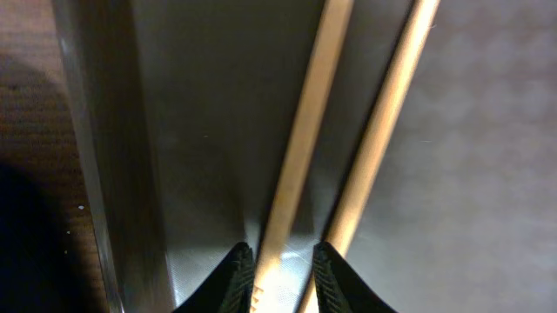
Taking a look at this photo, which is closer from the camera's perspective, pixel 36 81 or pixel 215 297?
pixel 215 297

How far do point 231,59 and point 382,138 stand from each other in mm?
58

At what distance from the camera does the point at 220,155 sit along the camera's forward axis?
0.311ft

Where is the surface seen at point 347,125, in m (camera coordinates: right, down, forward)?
(0.024, -0.011, 0.100)

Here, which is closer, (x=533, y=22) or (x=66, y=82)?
(x=66, y=82)

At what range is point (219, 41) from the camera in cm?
8.8

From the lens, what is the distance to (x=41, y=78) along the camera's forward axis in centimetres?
8.3

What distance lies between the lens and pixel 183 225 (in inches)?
3.84

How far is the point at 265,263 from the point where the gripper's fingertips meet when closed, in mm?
10

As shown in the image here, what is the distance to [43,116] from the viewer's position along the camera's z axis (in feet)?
0.277

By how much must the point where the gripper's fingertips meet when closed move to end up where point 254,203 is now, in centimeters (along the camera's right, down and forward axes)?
(-0.8, -1.7, 0.5)

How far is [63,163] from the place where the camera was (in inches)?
3.43

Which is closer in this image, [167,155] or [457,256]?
[167,155]

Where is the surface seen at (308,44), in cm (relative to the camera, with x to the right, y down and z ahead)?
(0.9, -3.7, 9.3)

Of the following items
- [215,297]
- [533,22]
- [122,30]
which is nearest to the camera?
[215,297]

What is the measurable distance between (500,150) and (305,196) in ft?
0.268

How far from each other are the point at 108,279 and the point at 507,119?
0.155 meters

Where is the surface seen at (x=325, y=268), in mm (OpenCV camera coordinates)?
(12, 30, 77)

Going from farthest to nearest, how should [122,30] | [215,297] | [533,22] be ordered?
1. [533,22]
2. [122,30]
3. [215,297]

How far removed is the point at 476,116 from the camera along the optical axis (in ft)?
0.352

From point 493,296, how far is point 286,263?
9.8 centimetres

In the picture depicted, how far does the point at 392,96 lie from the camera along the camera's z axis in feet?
0.317

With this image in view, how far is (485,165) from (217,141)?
0.105 m

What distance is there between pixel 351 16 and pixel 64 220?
0.375ft

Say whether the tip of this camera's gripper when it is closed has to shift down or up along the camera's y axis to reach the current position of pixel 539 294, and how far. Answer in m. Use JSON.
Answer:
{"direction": "down", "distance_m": 0.030}

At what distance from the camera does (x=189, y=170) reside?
0.309 feet

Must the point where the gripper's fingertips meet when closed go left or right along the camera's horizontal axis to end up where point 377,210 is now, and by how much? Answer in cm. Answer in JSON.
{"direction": "right", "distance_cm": 3.8}
